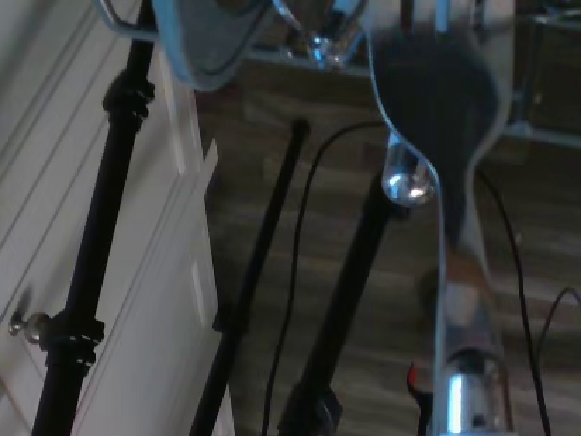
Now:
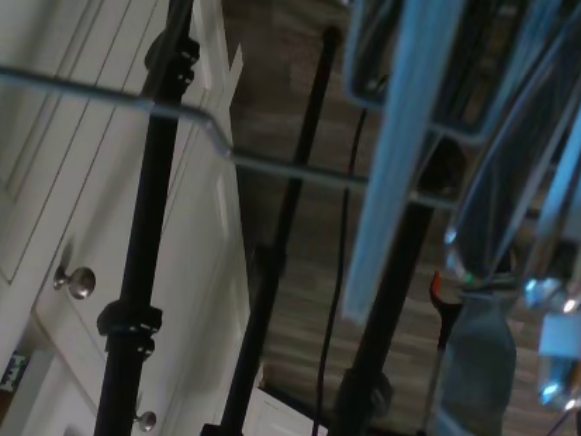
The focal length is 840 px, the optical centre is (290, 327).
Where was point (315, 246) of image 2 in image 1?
[294, 342]
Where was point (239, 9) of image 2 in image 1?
[213, 103]
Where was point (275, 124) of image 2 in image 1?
[250, 216]
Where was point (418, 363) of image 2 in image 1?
out of view
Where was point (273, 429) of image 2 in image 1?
out of view
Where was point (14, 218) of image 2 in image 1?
out of view
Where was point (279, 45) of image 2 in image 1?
[251, 138]
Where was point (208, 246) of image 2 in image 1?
[183, 331]
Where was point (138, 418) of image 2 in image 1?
out of view
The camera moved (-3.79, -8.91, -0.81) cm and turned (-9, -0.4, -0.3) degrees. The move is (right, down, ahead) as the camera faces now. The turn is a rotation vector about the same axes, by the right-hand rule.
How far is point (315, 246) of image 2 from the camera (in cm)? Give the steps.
In image 1: (294, 342)
Lens distortion: small
With the camera's turn undone = (294, 342) rotated by (9, 0.4, 0.3) degrees = (300, 209)
Shift in y = 209 − 246 = -37 px
Pixels from centre = 209 − 327 = -118 px
Depth = (focal length × move down − pixels from centre × move ahead) ÷ shift = (840 × (-8.91) − (-118) × (-0.81)) ÷ (-37) = (-7484.4 − 95.58) ÷ (-37) = -7579.98 ÷ (-37) = 204.9 cm
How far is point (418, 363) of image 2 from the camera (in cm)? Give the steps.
In image 1: out of view, so can't triangulate
Estimated depth ≈ 244.8 cm
